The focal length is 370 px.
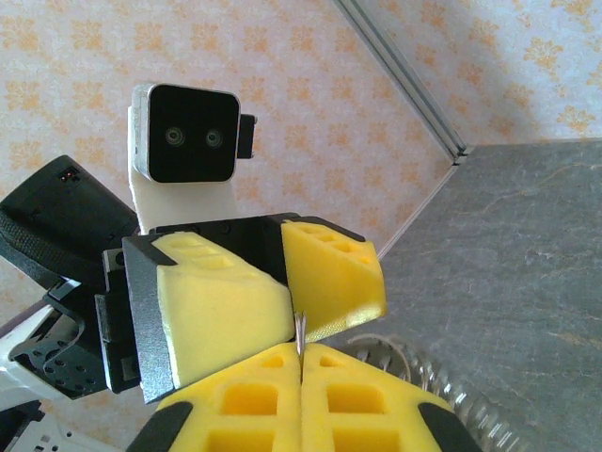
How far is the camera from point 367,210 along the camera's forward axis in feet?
2.721

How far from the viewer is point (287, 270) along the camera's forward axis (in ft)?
0.542

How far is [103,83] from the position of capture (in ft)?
2.041

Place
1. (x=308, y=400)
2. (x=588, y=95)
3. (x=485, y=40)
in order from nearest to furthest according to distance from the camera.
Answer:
(x=308, y=400) < (x=588, y=95) < (x=485, y=40)

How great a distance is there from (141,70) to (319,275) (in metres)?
0.637

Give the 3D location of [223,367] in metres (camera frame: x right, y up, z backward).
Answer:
(-0.021, -0.038, -0.096)

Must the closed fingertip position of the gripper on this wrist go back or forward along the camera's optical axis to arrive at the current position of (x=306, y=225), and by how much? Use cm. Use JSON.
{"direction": "forward", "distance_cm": 7.7}

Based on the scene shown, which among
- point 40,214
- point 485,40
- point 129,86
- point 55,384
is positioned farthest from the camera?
point 129,86

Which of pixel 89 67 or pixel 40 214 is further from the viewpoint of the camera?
pixel 89 67

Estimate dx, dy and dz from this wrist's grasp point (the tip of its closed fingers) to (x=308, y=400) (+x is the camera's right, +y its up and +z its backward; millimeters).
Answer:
(0, 4, 29)

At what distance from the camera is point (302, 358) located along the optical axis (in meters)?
0.081

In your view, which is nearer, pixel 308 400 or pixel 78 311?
pixel 308 400

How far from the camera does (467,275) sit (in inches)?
22.10

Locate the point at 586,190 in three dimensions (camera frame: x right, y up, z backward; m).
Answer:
(0.397, 0.045, -0.513)

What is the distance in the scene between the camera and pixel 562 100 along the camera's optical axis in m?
0.567

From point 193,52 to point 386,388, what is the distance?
0.713 m

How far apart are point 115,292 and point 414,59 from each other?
29.83 inches

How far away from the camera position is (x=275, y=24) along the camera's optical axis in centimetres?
69.5

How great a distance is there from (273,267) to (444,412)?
0.122 metres

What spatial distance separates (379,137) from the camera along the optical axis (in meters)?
0.808

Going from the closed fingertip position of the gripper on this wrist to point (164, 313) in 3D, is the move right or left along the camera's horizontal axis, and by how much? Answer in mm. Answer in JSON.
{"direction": "left", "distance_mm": 39}

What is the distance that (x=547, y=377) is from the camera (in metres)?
0.390

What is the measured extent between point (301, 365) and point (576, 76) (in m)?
0.636

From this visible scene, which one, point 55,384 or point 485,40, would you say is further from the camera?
point 485,40

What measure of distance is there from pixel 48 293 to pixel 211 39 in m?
0.580

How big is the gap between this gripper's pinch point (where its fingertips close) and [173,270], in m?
0.043

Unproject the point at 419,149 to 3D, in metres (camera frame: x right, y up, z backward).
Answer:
(0.263, 0.169, -0.844)
